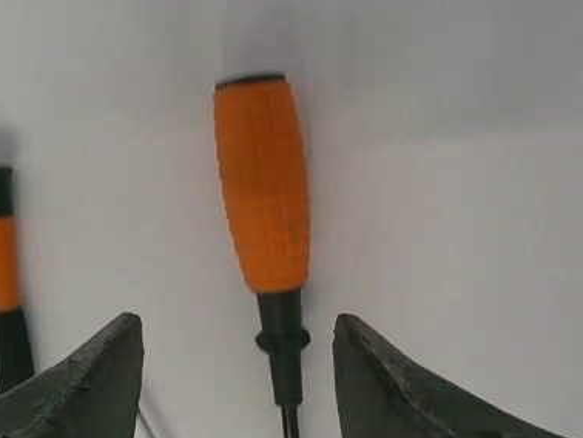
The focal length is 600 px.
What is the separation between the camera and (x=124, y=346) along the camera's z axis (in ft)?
0.391

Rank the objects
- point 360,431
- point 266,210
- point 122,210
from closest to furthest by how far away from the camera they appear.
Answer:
point 360,431 → point 266,210 → point 122,210

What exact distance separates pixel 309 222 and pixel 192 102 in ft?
0.179

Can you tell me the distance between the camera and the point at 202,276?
0.203 m

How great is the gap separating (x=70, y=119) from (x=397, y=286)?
12.2 cm

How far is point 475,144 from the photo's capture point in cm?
19.5

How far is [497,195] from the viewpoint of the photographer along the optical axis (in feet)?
0.646

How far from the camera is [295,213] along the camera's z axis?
0.589 ft

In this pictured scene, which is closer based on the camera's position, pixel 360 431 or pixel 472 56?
pixel 360 431

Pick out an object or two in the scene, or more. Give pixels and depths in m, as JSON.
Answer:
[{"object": "thick orange-handled screwdriver", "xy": [262, 202], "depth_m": 0.177}]

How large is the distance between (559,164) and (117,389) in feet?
0.496

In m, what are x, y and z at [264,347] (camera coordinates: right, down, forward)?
(-0.009, 0.042, 0.195)

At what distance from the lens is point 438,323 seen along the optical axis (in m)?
0.203

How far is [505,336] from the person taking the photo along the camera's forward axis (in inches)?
8.00

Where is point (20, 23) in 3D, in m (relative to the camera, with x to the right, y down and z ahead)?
(-0.088, -0.064, 0.193)

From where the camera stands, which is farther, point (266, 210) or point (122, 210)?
point (122, 210)

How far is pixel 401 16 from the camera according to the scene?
0.190 metres
